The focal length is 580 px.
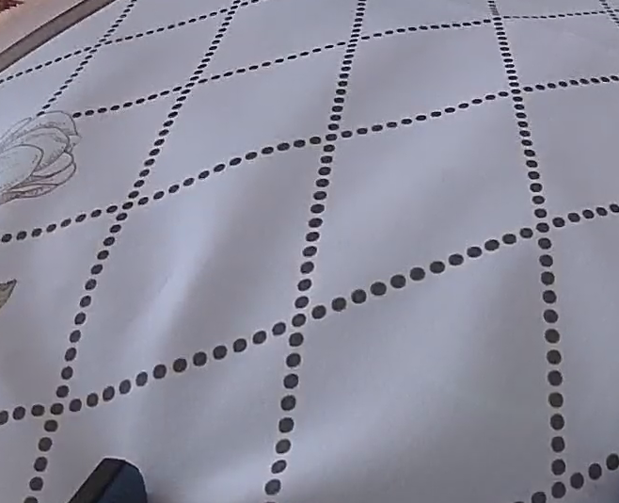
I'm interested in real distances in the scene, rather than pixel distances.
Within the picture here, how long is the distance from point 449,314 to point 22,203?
121 millimetres

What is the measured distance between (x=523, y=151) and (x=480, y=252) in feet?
0.125

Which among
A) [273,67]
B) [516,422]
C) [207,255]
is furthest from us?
[273,67]

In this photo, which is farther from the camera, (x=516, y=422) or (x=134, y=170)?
(x=134, y=170)

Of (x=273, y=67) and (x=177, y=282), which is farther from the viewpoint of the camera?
(x=273, y=67)

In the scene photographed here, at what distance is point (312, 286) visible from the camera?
0.394 feet

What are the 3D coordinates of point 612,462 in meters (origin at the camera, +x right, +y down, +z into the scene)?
(0.054, 0.038, 0.088)

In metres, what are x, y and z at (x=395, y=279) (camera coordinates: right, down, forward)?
(0.018, 0.006, 0.119)

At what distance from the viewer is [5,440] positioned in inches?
4.11

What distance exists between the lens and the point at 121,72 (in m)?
0.189

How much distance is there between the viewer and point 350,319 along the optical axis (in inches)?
4.49

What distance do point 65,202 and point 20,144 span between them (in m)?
0.042

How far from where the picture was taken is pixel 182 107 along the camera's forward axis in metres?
0.168

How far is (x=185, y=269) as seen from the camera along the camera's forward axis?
127mm

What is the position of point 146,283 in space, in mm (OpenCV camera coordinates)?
(-37, 7, 126)

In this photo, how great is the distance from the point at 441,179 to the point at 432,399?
5.8 centimetres

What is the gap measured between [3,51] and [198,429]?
0.694 ft

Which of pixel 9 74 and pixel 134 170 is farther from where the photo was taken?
pixel 9 74

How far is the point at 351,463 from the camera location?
9.5cm

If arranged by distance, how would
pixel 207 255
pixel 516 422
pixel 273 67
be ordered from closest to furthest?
pixel 516 422, pixel 207 255, pixel 273 67

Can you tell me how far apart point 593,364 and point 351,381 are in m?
0.048

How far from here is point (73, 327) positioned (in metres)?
0.121

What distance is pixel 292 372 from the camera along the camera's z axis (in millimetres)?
108
